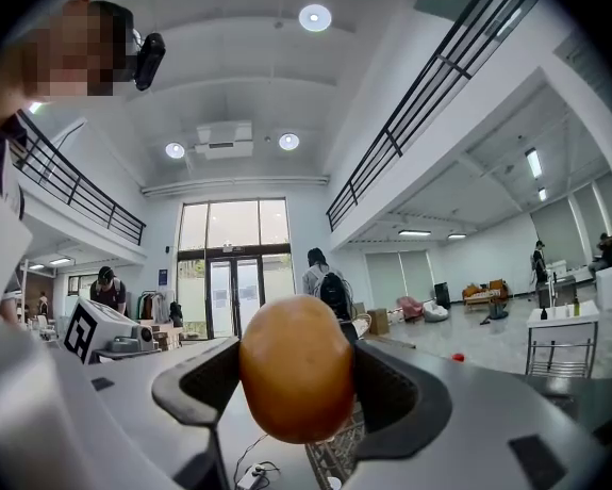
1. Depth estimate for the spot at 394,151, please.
233 cm
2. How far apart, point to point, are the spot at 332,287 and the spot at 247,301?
351 cm
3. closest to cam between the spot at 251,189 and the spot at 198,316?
the spot at 198,316
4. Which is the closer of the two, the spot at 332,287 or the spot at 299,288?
the spot at 332,287
